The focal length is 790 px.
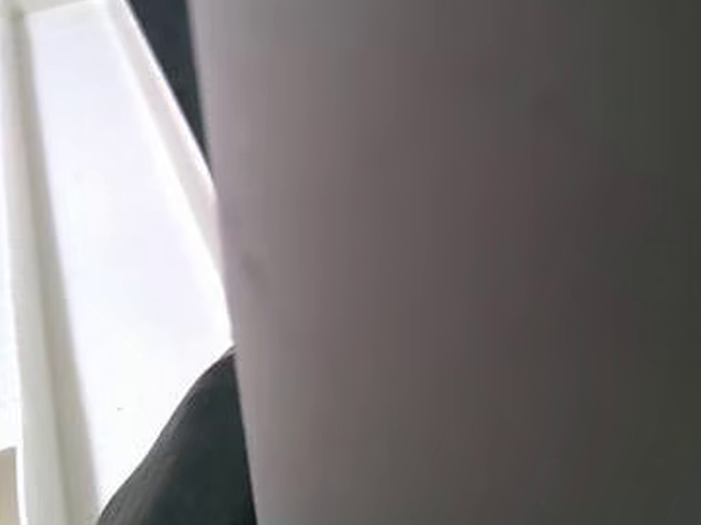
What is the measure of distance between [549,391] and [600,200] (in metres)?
0.01

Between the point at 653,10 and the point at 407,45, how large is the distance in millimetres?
14

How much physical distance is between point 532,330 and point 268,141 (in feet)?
0.07

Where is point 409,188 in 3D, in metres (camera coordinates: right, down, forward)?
(0.004, -0.004, 0.048)

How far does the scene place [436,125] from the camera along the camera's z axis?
0.05 metres

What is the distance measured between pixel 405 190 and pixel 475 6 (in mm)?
11

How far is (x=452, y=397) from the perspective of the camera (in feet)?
0.17

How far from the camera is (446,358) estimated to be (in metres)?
0.05

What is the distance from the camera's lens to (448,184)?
4.7cm

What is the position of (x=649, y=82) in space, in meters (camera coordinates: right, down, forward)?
(0.017, -0.010, 0.043)

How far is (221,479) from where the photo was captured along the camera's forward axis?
6.4cm

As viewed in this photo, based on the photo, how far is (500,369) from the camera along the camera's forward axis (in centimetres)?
5.1

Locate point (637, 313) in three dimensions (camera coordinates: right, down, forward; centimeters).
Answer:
(1.8, 0.3, 4.8)

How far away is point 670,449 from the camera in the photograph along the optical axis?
0.05 m

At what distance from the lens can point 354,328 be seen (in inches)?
2.09

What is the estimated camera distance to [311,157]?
1.96 inches

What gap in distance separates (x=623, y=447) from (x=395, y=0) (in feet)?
0.11
